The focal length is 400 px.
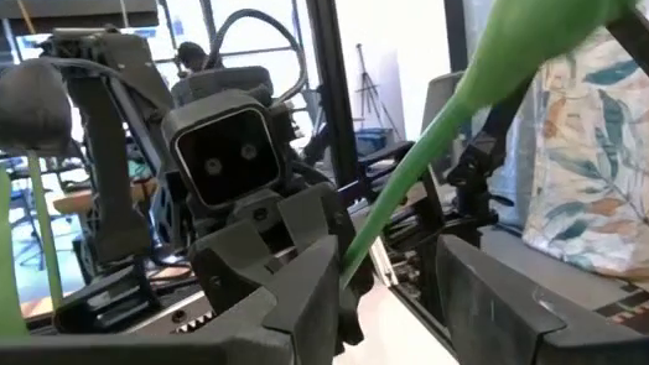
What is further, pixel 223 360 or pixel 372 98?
pixel 372 98

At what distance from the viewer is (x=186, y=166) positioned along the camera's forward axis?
0.634ft

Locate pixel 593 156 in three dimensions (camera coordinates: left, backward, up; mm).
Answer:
(-1530, -2164, 148)

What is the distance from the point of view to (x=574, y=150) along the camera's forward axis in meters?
2.27

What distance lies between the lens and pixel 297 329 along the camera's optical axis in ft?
0.20

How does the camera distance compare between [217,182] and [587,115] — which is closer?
[217,182]

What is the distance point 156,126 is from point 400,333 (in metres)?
0.35

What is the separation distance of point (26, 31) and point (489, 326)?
4606 mm

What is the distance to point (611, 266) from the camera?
2.13 meters

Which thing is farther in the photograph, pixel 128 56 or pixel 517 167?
pixel 517 167

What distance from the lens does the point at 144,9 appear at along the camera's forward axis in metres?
3.77

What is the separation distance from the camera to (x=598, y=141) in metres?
2.12

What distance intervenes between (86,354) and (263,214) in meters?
0.16

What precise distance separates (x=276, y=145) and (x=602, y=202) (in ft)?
8.30

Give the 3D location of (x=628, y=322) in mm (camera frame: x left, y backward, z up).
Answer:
(-1380, -1706, -636)

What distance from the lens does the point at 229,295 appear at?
17.0 centimetres

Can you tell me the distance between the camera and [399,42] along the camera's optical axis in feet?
13.61

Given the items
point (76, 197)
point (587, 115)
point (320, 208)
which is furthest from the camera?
point (587, 115)

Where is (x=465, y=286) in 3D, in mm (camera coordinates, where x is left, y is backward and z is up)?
(-30, -84, -22)

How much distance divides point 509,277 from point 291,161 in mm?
143

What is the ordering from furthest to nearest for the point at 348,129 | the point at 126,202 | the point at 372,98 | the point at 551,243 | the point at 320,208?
the point at 372,98, the point at 551,243, the point at 348,129, the point at 126,202, the point at 320,208

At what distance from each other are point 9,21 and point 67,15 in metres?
0.44

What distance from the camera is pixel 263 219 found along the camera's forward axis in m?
0.19
